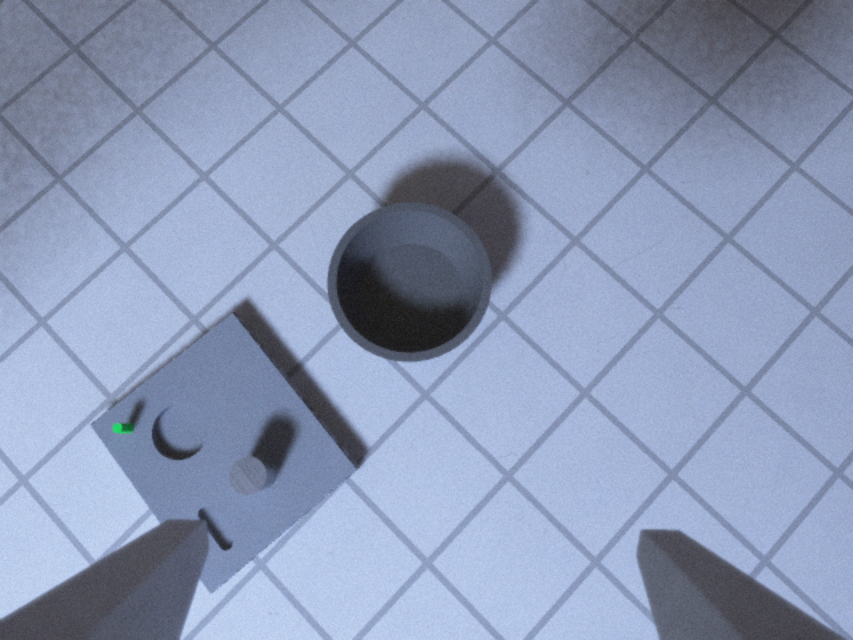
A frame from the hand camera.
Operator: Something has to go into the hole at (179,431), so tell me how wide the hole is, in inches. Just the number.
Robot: 1.0
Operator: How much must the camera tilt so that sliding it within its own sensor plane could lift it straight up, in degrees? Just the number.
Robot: 79
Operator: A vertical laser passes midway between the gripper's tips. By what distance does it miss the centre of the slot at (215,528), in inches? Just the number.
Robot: 3.8
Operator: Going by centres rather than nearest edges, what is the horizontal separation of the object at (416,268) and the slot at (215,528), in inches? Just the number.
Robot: 5.3
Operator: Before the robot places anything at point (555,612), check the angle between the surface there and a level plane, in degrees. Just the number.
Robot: 0
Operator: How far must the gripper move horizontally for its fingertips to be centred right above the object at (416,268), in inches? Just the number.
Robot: 3.3
